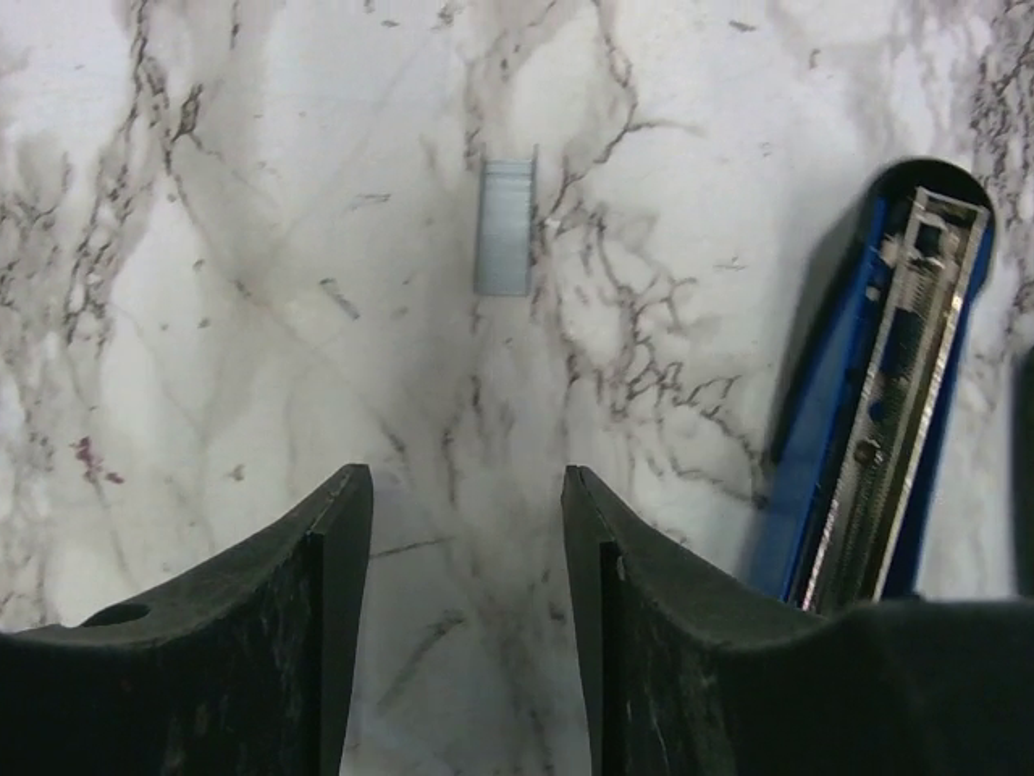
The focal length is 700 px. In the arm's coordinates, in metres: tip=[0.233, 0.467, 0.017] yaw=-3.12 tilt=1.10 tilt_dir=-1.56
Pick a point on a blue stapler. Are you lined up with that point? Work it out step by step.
Blue stapler: at (866, 403)
Going straight down, the gripper lands at: (472, 483)
Error right in the image: about 0.081 m
Error up in the image: about 0.014 m
Image right, in the arm's axes = (cos(yaw), sin(yaw)) = (cos(-3.12), sin(-3.12)) = (-1.000, -0.022)
Image up, in the arm's axes = (-sin(yaw), cos(yaw)) = (0.022, -1.000)
Move = error right * image right + error up * image up = 0.081 * (-1.000, -0.022) + 0.014 * (0.022, -1.000) = (-0.081, -0.016) m
New position = tip + move = (0.233, 0.467) + (-0.081, -0.016) = (0.152, 0.451) m
Distance to move = sqrt((-0.081)^2 + (-0.016)^2) = 0.083 m
Lined up (within 0.02 m)? 0.083 >= 0.02, so no
